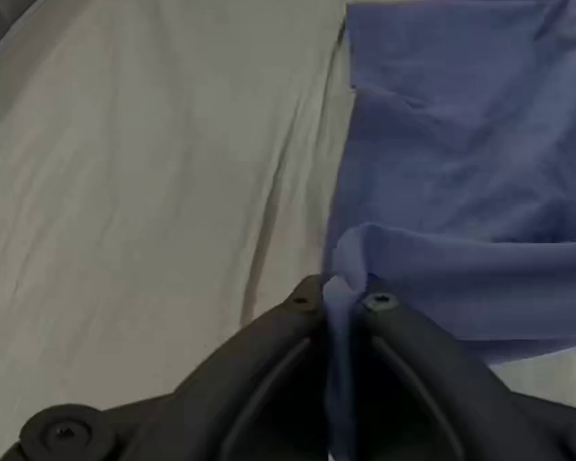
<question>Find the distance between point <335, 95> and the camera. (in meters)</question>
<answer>0.280 m</answer>
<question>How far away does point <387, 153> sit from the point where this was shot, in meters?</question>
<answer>0.240 m</answer>
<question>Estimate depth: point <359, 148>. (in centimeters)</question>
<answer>25.1 cm</answer>
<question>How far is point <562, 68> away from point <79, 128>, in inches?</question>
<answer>16.8 in</answer>
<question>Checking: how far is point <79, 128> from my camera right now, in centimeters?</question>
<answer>33.2 cm</answer>
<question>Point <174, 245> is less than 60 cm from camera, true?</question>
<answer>yes</answer>
